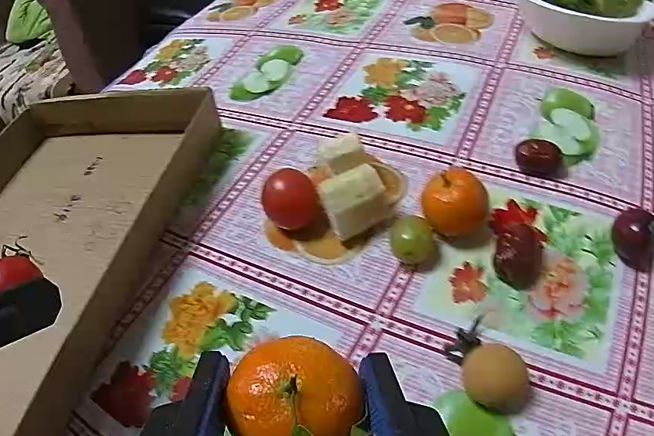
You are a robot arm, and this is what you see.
Query: Would a 60 mm slot accommodate the tomato at pixel [288, 194] widthwise? (yes/no)
Result: Yes.
Query: Looking at this photo, is the box at pixel [83, 183] or the tomato at pixel [288, 194] farther from where the picture was taken? Use a full sentence.
Result: Of the box at pixel [83, 183] and the tomato at pixel [288, 194], the one farther from the camera is the box.
Query: How far away does the bowl at pixel [580, 33] sit from the point where this was shot? Use a full sentence.
Result: From where the picture was taken, the bowl at pixel [580, 33] is about 295 mm away.
